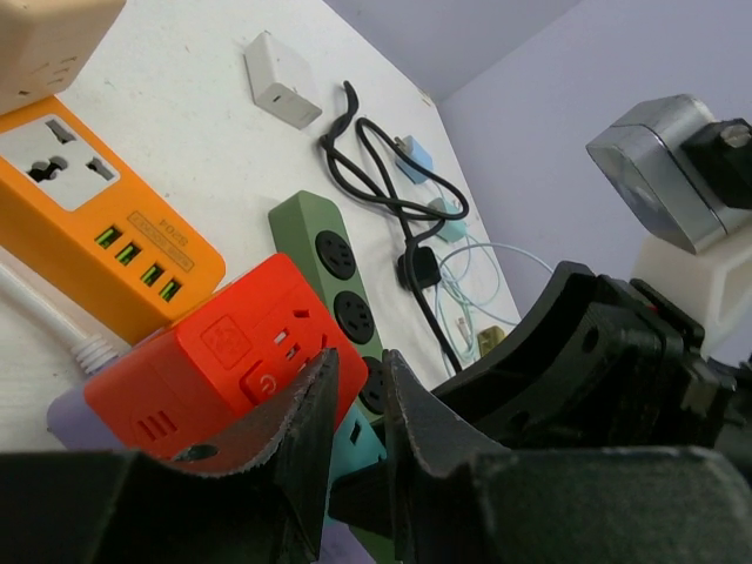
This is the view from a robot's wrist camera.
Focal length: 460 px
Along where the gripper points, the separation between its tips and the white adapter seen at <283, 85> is 0.271 meters.
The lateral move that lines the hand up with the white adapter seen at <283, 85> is 0.067 meters left.
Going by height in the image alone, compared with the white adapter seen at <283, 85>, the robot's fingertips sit lower.
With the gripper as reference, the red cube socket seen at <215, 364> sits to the left.
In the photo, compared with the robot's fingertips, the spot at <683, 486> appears lower.
